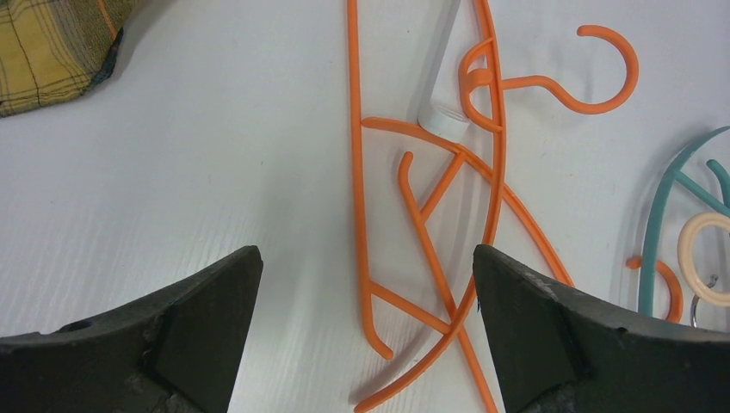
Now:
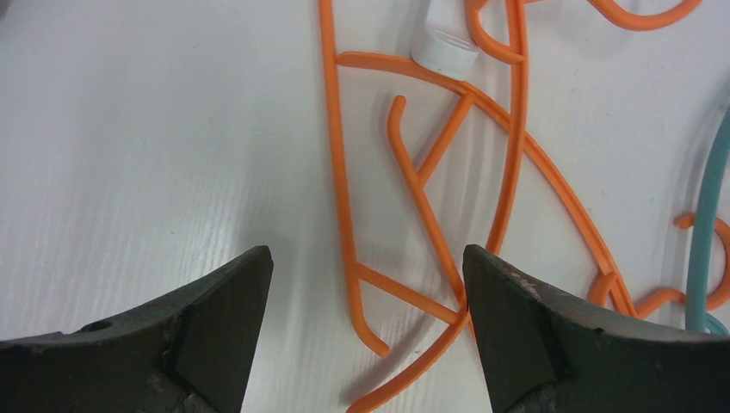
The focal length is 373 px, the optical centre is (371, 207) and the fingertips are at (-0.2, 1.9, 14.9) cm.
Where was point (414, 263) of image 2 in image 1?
[415, 284]
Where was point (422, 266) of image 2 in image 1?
[422, 286]
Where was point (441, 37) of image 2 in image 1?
[441, 111]
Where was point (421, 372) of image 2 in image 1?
[419, 373]
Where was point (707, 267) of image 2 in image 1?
[652, 300]
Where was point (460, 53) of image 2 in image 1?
[455, 123]
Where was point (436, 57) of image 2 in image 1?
[437, 124]
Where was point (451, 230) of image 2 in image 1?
[445, 260]
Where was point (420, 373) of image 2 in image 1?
[418, 374]
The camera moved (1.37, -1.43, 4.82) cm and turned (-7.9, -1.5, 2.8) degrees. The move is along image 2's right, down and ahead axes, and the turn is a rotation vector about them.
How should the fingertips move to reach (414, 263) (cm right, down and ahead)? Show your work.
In image 1: (415, 284)
Lens distortion: small
Without the rotation = (415, 284) rotated by (7.9, 1.5, -2.8) degrees = (426, 229)
Shift in y = 229 - 263 = -34 px
Pixels from centre = 229 - 207 = 22 px
Depth = (focal length * move down - pixels from centre * move ahead) / shift = (373 * (-1.43) - 22 * 4.82) / (-34) = (-533.39 - 106.04) / (-34) = -639.43 / (-34) = 18.8 cm
Right of the camera = (x - centre x) * depth / focal length = (414 - 371) * 18.8 / 373 = 2.2 cm
Down from the camera = (y - centre y) * depth / focal length = (263 - 207) * 18.8 / 373 = 2.8 cm
From the fingertips = (right, down, depth) - fingertips = (2.2, 2.8, 18.8) - (-0.2, 1.9, 14.9) = (2.4, 0.9, 3.9) cm
Between the fingers? no
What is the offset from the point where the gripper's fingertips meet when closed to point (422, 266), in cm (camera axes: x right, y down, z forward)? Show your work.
In image 1: (422, 286)
Lens distortion: small
Without the rotation = (422, 286) rotated by (7.9, 1.5, -2.8) degrees = (433, 231)
Shift in y = 231 - 266 = -35 px
Pixels from centre = 231 - 207 = 24 px
Depth = (focal length * move down - pixels from centre * move ahead) / shift = (373 * (-1.43) - 24 * 4.82) / (-35) = (-533.39 - 115.68) / (-35) = -649.07 / (-35) = 18.5 cm
Right of the camera = (x - centre x) * depth / focal length = (422 - 371) * 18.5 / 373 = 2.5 cm
Down from the camera = (y - centre y) * depth / focal length = (266 - 207) * 18.5 / 373 = 2.9 cm
From the fingertips = (right, down, depth) - fingertips = (2.5, 2.9, 18.5) - (-0.2, 1.9, 14.9) = (2.7, 1.0, 3.6) cm
Between the fingers? no
